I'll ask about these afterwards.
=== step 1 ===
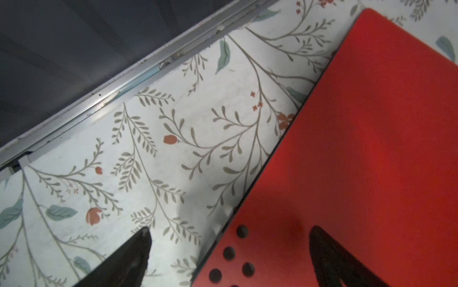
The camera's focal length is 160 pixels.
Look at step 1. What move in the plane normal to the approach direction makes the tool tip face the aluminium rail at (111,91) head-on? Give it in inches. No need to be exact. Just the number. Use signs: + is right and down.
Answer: (-4, -3)
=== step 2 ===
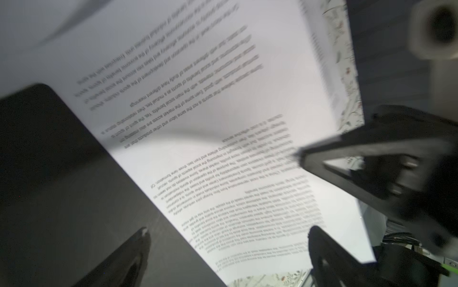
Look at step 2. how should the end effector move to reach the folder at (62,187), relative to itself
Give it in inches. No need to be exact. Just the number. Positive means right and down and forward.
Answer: (-5, 0, 2)
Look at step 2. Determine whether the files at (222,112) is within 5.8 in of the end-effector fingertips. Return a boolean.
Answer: True
